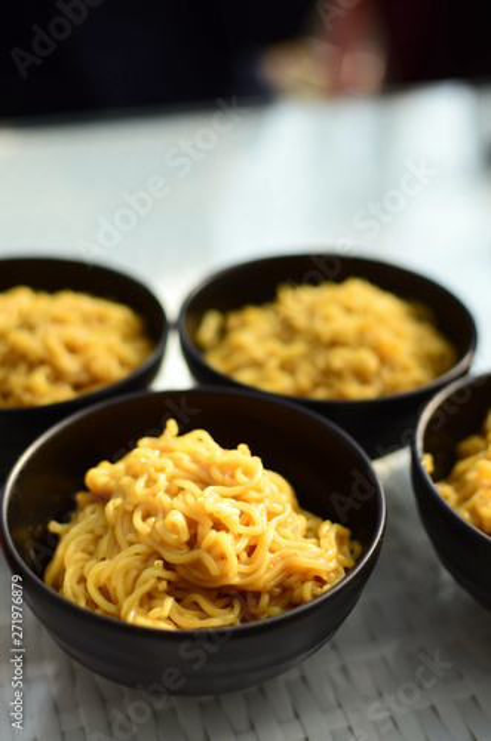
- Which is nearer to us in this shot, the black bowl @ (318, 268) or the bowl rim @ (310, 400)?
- The bowl rim
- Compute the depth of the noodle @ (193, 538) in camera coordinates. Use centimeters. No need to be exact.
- 47 centimeters
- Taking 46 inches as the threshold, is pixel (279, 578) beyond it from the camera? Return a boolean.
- False
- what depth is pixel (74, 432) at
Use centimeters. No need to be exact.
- 51 centimeters
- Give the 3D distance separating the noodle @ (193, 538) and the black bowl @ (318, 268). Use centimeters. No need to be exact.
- 21 centimeters
